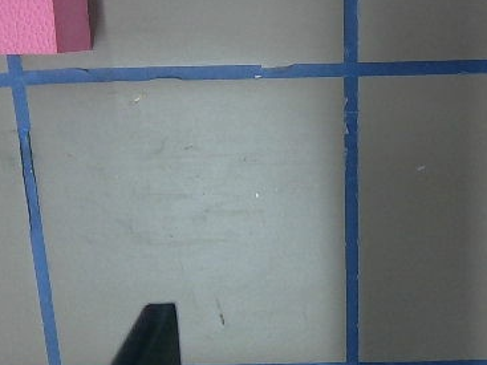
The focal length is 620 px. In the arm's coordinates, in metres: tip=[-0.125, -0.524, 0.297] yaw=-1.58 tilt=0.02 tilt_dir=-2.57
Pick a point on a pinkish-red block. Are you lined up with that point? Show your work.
Pinkish-red block: at (21, 3)
Going straight down, the gripper lands at: (341, 124)
Offset right in the image ≈ -0.193 m
Offset up in the image ≈ 0.087 m
Image right, in the arm's axes = (cos(yaw), sin(yaw)) = (cos(-1.58), sin(-1.58)) = (-0.009, -1.000)
Image up, in the arm's axes = (-sin(yaw), cos(yaw)) = (1.000, -0.009)
Move = offset right * image right + offset up * image up = -0.193 * (-0.009, -1.000) + 0.087 * (1.000, -0.009) = (0.089, 0.192) m
Target = tip + move = (-0.125, -0.524) + (0.089, 0.192) = (-0.036, -0.332) m
Distance to move = sqrt(0.089^2 + 0.192^2) = 0.212 m
Lined up (within 0.02 m)? 0.212 >= 0.02, so no
